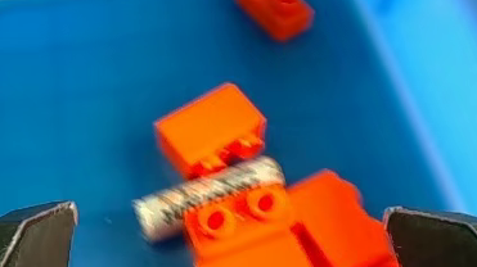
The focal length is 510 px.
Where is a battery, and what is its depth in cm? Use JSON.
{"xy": [161, 209], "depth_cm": 15.6}
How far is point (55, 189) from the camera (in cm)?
17.6
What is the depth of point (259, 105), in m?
0.196
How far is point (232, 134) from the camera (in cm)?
16.5
